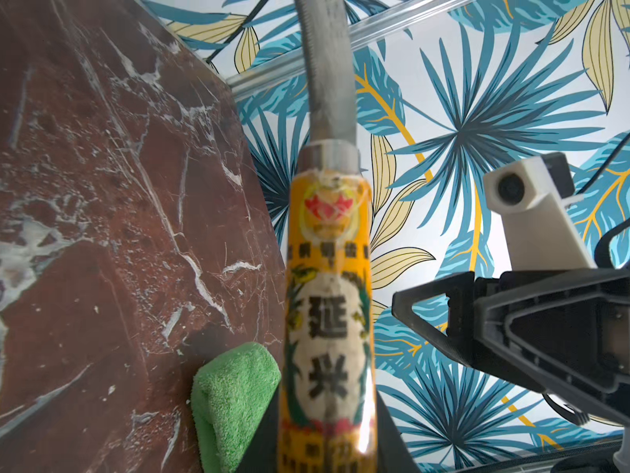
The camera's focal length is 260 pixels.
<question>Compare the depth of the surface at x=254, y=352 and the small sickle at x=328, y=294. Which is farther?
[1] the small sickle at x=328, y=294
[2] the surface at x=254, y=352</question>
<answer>2</answer>
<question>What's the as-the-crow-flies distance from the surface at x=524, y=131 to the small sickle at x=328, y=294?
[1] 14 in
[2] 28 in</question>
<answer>2</answer>
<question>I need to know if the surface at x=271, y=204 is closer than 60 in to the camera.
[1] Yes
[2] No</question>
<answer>1</answer>
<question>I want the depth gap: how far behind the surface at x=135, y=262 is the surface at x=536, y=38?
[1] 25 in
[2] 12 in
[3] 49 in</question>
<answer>2</answer>
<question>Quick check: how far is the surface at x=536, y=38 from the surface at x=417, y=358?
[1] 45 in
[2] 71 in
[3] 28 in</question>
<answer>3</answer>
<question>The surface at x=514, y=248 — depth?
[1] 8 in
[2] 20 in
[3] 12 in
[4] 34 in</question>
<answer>1</answer>
